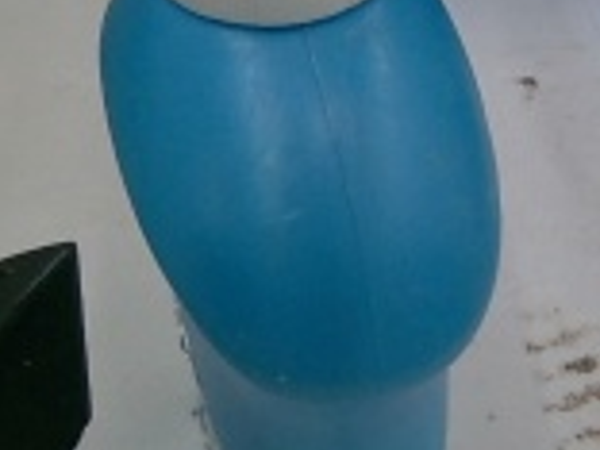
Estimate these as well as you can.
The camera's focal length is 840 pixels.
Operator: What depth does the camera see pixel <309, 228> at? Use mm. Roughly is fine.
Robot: 101
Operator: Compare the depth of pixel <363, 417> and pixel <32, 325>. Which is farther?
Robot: pixel <363, 417>
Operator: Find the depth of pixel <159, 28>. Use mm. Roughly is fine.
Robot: 106
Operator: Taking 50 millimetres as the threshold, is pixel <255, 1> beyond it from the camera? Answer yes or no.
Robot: Yes
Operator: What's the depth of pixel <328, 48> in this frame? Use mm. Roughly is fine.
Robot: 101
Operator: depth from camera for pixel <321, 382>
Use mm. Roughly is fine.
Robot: 108
